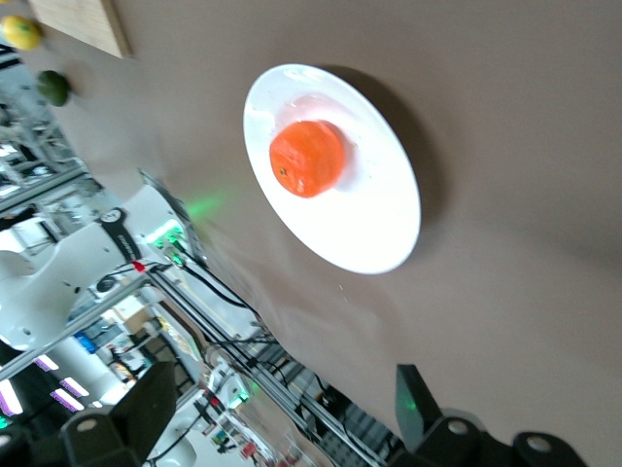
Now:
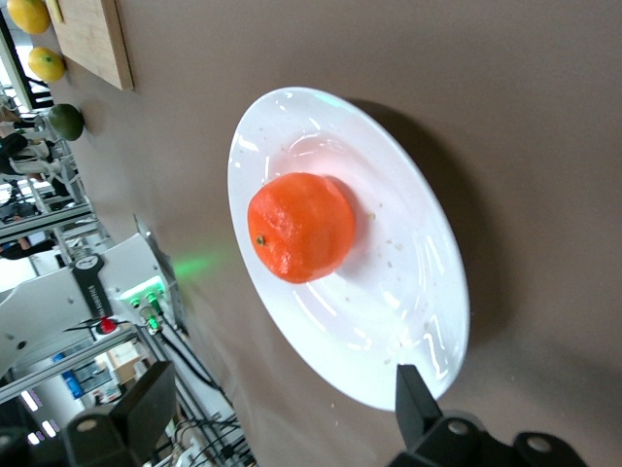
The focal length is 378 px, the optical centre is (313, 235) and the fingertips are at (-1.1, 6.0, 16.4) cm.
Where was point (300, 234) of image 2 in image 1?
[310, 164]
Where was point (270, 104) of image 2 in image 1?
[275, 75]
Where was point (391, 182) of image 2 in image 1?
[365, 122]
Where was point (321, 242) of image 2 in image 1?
[323, 167]
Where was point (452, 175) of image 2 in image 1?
[403, 114]
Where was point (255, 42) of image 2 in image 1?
[252, 21]
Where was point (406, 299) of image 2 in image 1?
[382, 197]
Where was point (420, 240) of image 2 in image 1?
[388, 158]
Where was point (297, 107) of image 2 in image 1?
[296, 76]
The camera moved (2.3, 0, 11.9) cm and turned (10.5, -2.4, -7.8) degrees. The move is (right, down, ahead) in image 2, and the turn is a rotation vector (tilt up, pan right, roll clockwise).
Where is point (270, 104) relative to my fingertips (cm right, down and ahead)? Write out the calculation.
Match in image 1: (275, 75)
Lens distortion: small
With the camera's turn undone = (275, 75) rotated by (-10.5, 2.4, 7.8) degrees = (309, 149)
Parallax in y = 149 - 104 = 45 px
Pixels from centre = 149 - 235 = -86 px
Depth = (focal length * move down - pixels from centre * move ahead) / parallax = (378 * 0 - (-86) * 11.9) / 45 = (0 - (-1023.4)) / 45 = 1023.4 / 45 = 22.7 cm
Right of the camera = (x - centre x) * depth / focal length = (270 - 313) * 22.7 / 378 = -2.6 cm
Down from the camera = (y - centre y) * depth / focal length = (104 - 235) * 22.7 / 378 = -7.9 cm
Offset = (right, down, depth) - fingertips = (-2.6, -7.9, 22.7) - (-1.1, 6.0, 16.4) = (-1.5, -13.9, 6.3) cm
Between the fingers? no
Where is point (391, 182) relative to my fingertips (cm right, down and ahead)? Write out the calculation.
Match in image 1: (365, 122)
Lens distortion: small
With the camera's turn undone = (365, 122) rotated by (-10.5, 2.4, 7.8) degrees = (389, 202)
Parallax in y = 202 - 182 = 20 px
Pixels from centre = 202 - 235 = -33 px
Depth = (focal length * move down - pixels from centre * move ahead) / parallax = (378 * 0 - (-33) * 11.9) / 20 = (0 - (-392.7)) / 20 = 392.7 / 20 = 19.6 cm
Right of the camera = (x - centre x) * depth / focal length = (391 - 313) * 19.6 / 378 = 4.0 cm
Down from the camera = (y - centre y) * depth / focal length = (182 - 235) * 19.6 / 378 = -2.7 cm
Offset = (right, down, depth) - fingertips = (4.0, -2.7, 19.6) - (-1.1, 6.0, 16.4) = (5.1, -8.7, 3.2) cm
Between the fingers? no
